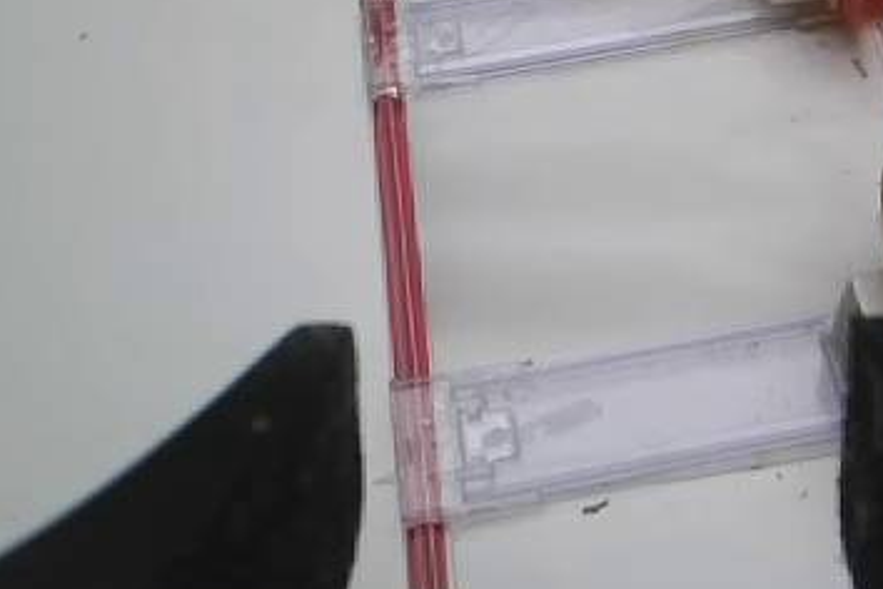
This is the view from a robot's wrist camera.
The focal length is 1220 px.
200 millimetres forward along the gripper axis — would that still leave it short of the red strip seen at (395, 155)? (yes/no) yes
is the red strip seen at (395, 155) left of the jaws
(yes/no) yes
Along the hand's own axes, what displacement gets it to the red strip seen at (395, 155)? 61 millimetres left, then 79 millimetres down, then 251 millimetres forward
